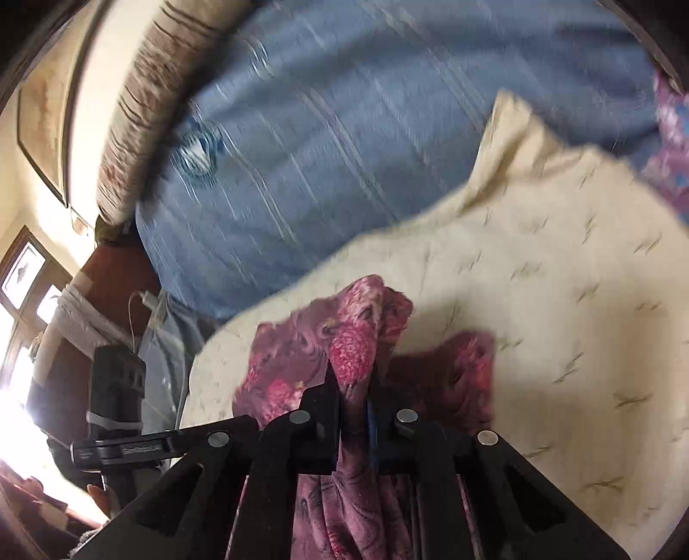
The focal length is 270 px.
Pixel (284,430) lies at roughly 7cm from the camera.
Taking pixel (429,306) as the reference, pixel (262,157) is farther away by 13cm.
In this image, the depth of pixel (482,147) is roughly 21cm.
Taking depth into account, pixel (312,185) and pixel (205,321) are 51cm apart.
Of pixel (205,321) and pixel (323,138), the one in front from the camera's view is pixel (323,138).
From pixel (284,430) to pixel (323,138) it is 34cm.
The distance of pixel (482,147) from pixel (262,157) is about 31cm.
